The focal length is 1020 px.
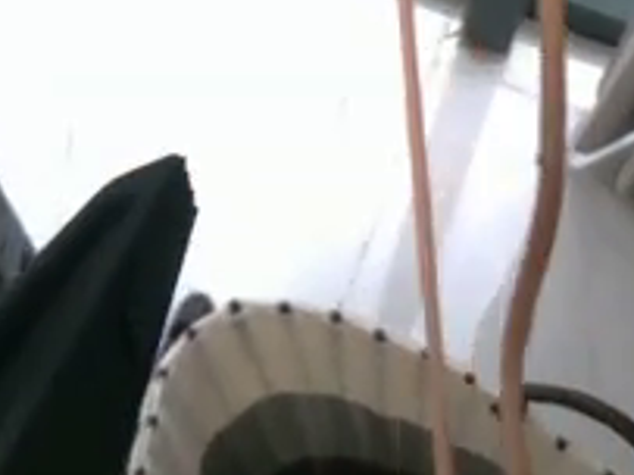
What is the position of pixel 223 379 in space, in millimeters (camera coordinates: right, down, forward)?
(-67, 107, 792)

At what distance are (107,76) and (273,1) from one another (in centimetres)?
24.0

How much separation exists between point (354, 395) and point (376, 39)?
67.4cm

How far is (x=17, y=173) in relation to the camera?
4.161 feet

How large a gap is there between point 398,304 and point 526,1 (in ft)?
1.428

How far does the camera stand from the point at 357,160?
1.314 m

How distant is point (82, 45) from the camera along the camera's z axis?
1.342 m

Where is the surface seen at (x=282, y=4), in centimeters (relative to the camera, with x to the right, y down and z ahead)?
(-4.1, -31.7, 138.5)

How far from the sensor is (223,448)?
0.845 metres

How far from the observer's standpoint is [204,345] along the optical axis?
0.752 meters

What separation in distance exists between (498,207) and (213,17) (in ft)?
1.488

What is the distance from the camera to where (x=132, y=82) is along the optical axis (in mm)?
1327

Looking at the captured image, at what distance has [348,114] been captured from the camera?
1333 mm

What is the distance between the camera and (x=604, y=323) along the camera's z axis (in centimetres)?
126.1

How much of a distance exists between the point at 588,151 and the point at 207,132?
501 millimetres

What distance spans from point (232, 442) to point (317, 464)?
130 millimetres

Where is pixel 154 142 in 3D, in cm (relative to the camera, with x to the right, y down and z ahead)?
(-19.2, -11.9, 129.0)

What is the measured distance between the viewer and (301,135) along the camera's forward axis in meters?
1.316
